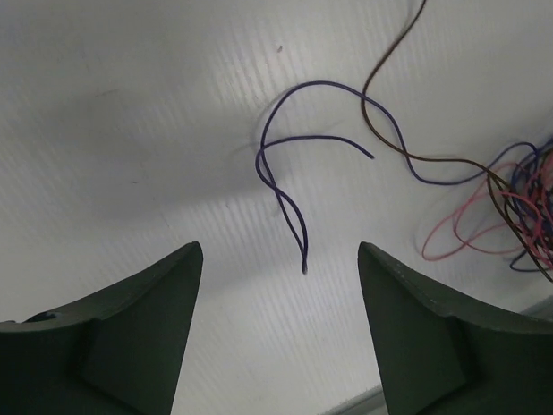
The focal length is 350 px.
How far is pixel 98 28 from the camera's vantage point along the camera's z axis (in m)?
0.150

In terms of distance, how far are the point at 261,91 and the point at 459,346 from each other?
144 millimetres

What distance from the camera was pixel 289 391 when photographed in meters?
0.251

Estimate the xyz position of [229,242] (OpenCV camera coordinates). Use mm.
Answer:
(-28, 21, 196)

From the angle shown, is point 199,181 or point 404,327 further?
point 199,181

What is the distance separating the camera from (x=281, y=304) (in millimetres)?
220

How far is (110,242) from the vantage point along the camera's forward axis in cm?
18.2

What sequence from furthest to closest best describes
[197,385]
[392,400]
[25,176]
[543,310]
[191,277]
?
[543,310], [197,385], [25,176], [191,277], [392,400]

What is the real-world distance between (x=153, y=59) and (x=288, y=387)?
23.1 cm

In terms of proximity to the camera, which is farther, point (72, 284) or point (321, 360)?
point (321, 360)

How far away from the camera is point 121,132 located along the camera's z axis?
166 millimetres

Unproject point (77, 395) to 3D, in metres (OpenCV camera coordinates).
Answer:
(-0.037, 0.035, 0.062)

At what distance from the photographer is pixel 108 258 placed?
0.604 ft

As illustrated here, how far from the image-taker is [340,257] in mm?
216

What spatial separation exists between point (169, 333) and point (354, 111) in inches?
5.59

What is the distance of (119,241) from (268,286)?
0.090 metres

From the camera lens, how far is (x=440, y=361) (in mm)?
71
